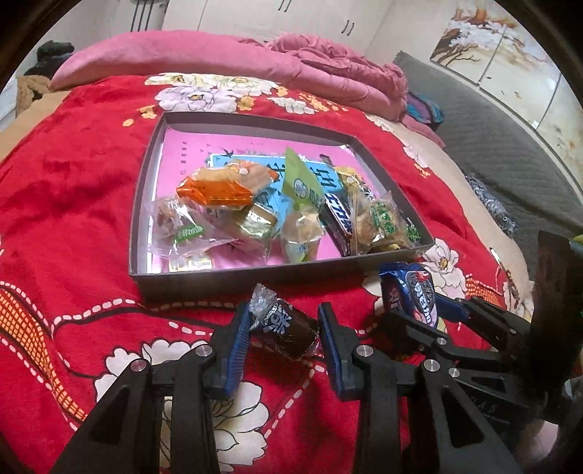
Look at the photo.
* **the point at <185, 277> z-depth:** 119 mm
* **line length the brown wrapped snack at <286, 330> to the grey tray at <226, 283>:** 54 mm
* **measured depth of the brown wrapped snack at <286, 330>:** 104 mm
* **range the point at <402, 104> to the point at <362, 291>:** 1266 mm
